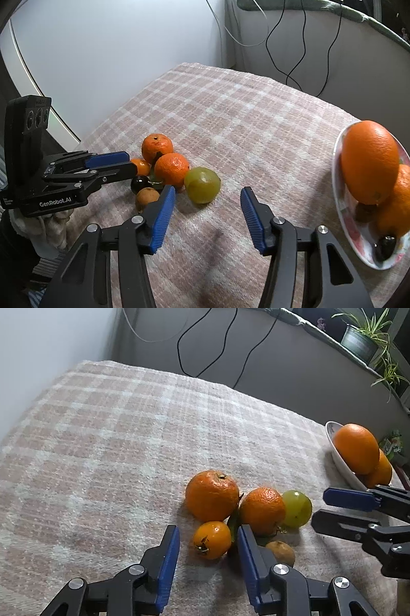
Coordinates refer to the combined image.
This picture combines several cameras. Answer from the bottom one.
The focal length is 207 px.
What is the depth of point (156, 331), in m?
0.441
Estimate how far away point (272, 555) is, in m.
0.092
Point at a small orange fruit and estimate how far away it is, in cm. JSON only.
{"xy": [212, 540], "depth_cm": 12.1}
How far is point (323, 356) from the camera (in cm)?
49.9
